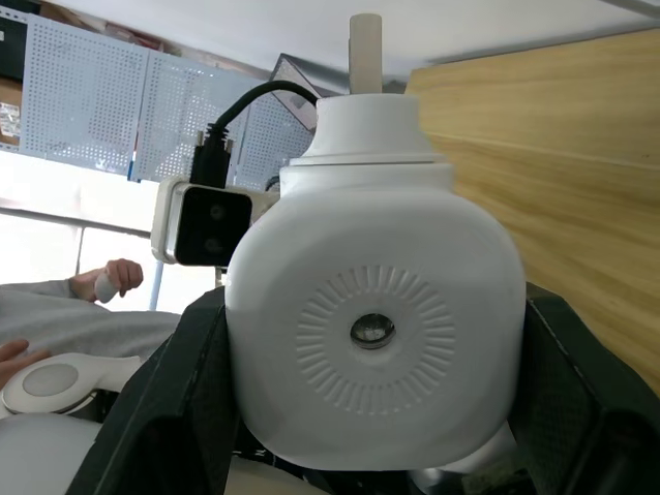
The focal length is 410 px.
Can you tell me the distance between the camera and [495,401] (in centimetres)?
7.8

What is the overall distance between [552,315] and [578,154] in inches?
13.28

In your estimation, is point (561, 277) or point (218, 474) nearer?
point (218, 474)

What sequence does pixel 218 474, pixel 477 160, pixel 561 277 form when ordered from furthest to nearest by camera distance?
pixel 477 160
pixel 561 277
pixel 218 474

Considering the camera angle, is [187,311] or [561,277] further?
[561,277]

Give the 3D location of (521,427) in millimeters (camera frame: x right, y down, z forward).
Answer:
(38, 35, 79)

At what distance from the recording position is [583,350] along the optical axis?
0.06 meters

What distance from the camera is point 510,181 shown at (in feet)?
1.37

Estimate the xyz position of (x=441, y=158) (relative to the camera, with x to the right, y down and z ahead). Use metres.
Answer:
(0.022, -0.017, 0.078)

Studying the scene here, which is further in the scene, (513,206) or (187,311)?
(513,206)

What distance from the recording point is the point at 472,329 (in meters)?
0.07

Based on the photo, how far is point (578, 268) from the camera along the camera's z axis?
32.4cm

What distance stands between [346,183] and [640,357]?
0.29 metres

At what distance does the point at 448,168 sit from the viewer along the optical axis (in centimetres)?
7.8

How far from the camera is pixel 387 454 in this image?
8.1 cm

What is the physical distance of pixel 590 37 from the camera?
36.6 cm

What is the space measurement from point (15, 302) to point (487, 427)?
3.169 feet

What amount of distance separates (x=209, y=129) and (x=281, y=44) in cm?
80.3

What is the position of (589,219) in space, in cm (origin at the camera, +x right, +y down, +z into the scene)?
(21.0, -2.3, 32.4)

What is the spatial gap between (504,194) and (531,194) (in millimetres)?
37

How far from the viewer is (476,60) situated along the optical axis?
51.4 centimetres

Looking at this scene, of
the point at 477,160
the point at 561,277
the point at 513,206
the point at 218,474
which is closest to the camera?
the point at 218,474

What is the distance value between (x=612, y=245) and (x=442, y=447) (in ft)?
0.97
